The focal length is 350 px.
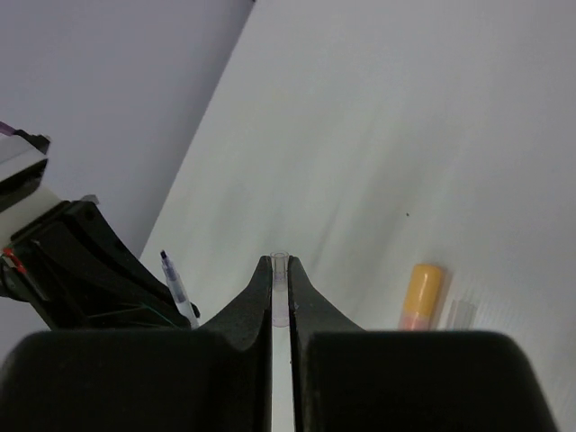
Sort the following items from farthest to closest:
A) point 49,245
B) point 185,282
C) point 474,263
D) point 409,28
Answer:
1. point 185,282
2. point 409,28
3. point 474,263
4. point 49,245

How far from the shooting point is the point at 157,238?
2.331 feet

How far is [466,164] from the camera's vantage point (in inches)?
12.28

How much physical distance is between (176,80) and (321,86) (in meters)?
0.40

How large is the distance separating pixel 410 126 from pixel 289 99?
0.23m

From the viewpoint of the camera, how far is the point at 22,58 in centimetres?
59.2

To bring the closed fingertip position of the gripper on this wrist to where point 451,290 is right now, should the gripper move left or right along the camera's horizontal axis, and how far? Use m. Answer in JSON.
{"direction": "right", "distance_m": 0.138}

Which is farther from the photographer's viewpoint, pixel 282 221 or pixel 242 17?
pixel 242 17

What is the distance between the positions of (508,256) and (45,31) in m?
0.76

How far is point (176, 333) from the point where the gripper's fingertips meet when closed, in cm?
11.5

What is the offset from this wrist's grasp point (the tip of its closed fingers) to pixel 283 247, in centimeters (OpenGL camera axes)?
(-0.2, -1.7, -29.6)

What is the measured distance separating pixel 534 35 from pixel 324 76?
252mm

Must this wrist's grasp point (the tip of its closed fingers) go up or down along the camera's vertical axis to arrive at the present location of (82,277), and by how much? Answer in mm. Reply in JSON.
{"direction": "down", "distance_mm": 22}

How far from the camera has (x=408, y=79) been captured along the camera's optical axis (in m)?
0.39

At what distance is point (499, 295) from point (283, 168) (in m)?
0.31

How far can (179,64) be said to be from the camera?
2.449 ft

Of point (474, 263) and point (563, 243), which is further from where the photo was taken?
point (474, 263)

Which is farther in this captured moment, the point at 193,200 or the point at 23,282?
the point at 193,200

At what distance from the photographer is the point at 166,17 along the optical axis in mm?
706

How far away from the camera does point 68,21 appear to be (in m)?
0.61

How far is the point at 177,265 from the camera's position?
61.7 cm

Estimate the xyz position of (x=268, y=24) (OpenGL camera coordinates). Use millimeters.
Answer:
(-34, 365, -665)

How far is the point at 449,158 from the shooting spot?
1.066ft

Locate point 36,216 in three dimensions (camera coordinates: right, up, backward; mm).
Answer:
(-175, 0, -244)

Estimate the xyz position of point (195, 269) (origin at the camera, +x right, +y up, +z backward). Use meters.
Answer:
(-0.147, -0.086, -0.572)

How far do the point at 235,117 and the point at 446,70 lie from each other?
382 mm

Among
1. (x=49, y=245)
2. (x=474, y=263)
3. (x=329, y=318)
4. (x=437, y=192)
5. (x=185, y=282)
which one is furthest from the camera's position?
(x=185, y=282)
